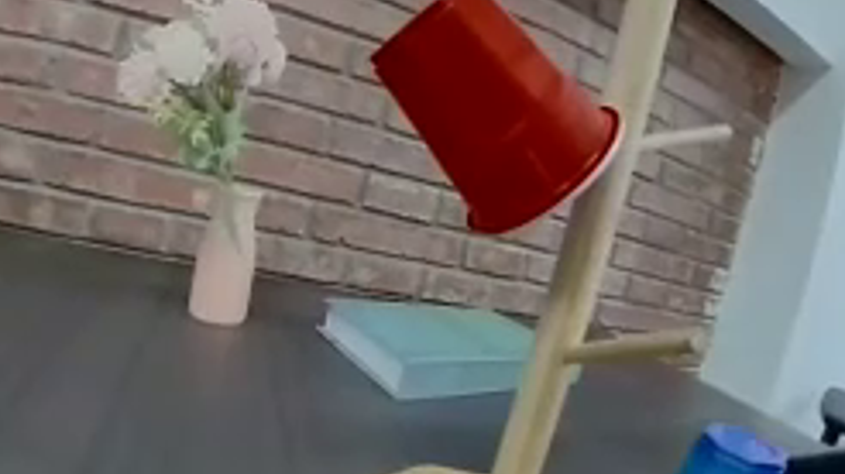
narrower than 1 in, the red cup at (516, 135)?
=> no
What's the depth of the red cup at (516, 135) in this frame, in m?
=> ~0.168 m
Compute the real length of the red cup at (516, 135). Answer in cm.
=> ~7.9 cm
